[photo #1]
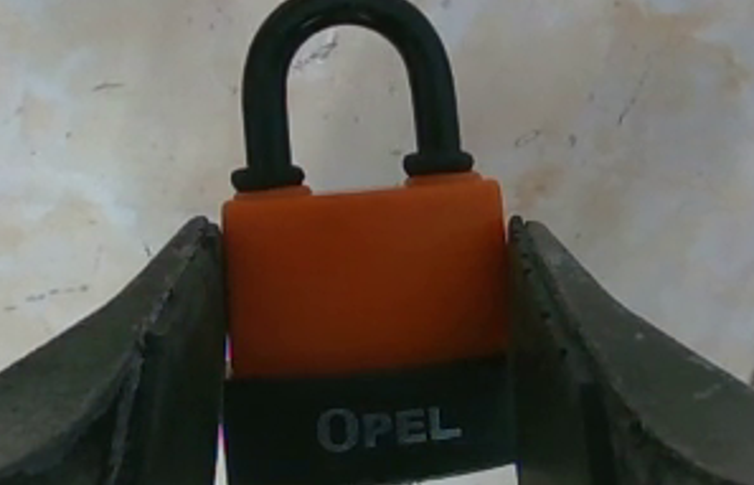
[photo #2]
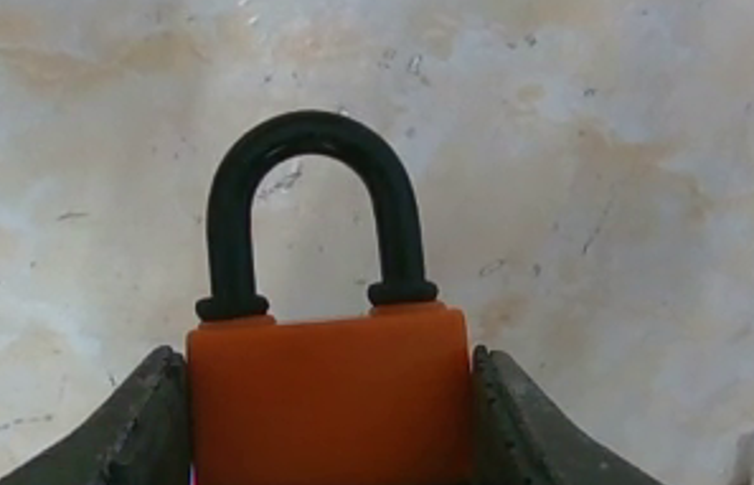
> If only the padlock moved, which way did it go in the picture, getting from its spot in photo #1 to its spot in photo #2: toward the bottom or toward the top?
toward the bottom
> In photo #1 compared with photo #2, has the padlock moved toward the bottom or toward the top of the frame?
toward the top
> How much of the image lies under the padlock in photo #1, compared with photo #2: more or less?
more
